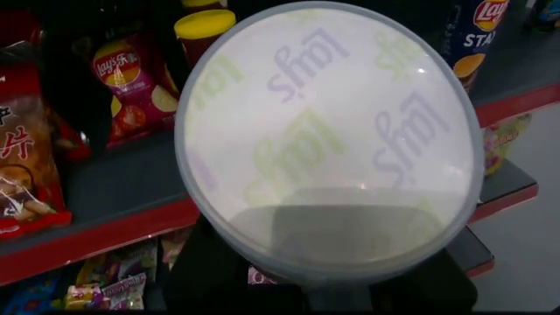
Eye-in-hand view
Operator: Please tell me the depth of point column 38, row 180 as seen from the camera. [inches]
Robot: About 15.9 in.
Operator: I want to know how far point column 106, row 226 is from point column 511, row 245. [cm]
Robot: About 161.9 cm.
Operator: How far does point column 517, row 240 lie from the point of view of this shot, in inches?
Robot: About 52.1 in.
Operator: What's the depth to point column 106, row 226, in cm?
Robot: About 39.4 cm.
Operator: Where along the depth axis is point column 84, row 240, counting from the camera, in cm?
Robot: About 39.3 cm.
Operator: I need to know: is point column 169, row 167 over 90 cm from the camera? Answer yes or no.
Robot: No.
